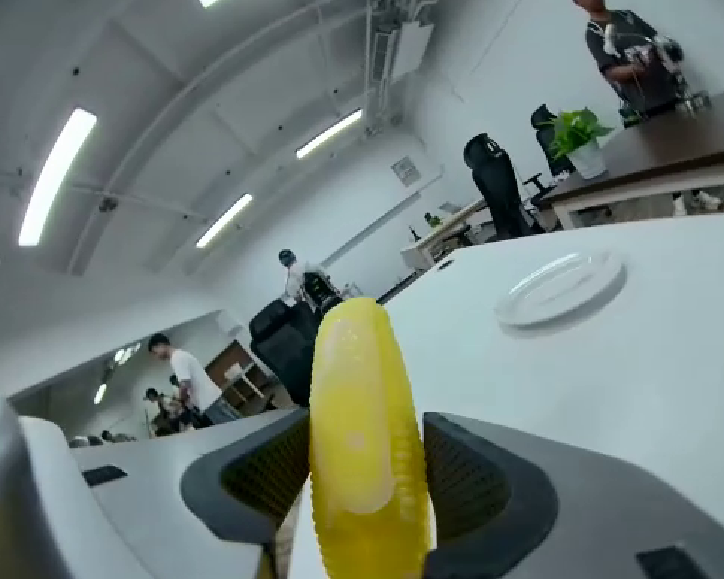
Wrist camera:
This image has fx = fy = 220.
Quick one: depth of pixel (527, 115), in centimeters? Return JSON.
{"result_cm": 196.1}
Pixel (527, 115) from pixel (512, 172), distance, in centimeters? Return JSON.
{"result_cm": 171.8}
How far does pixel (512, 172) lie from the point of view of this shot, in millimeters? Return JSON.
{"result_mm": 1297}
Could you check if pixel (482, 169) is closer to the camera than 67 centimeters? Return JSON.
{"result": false}
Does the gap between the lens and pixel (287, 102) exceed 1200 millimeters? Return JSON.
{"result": true}
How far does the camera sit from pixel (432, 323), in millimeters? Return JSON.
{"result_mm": 445}
